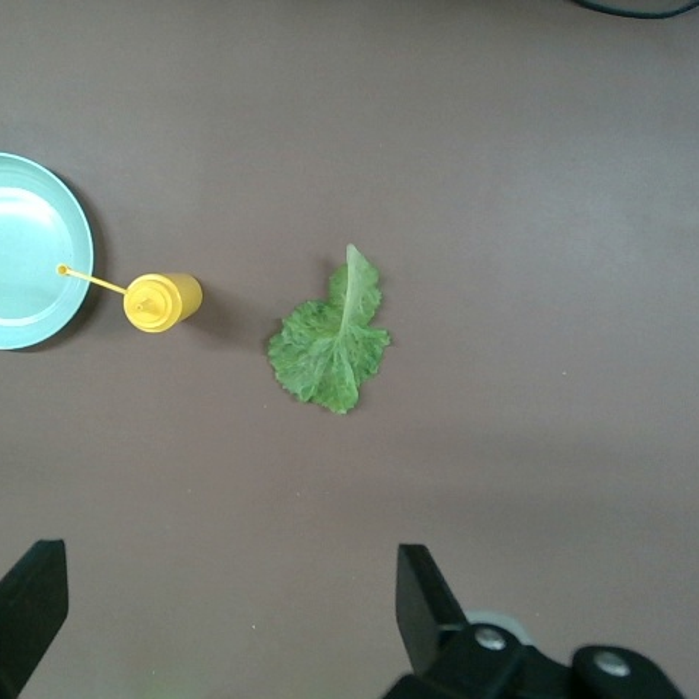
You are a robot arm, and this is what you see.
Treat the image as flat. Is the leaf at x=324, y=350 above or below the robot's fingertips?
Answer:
Above
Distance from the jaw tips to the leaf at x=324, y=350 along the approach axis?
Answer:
About 43.2cm
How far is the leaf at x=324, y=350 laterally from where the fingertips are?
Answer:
Right: 6.7cm
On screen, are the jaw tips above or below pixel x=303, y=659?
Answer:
Above
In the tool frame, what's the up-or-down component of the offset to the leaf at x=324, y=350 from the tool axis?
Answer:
Up: 1.2cm
